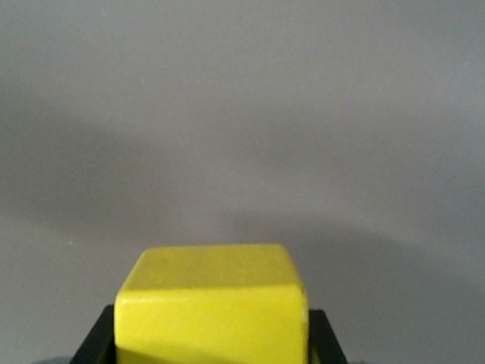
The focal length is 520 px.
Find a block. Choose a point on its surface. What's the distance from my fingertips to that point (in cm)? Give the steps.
Where the fingertips would meet: pixel (219, 336), depth: about 16.4 cm
Block: pixel (211, 340), depth: about 13.5 cm
Ahead = object depth - fingertip depth = 13.5 - 16.4 = -2.9 cm
Right of the fingertips: about 0.0 cm
Down from the fingertips: about -1.0 cm
Straight-line distance = sqrt(ahead^2 + right^2 + down^2) = sqrt((-2.9)^2 + 0.0^2 + (-1.0)^2) = 3.1 cm
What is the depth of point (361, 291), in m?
0.287
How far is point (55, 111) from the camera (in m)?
0.268
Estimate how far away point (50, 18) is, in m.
0.256
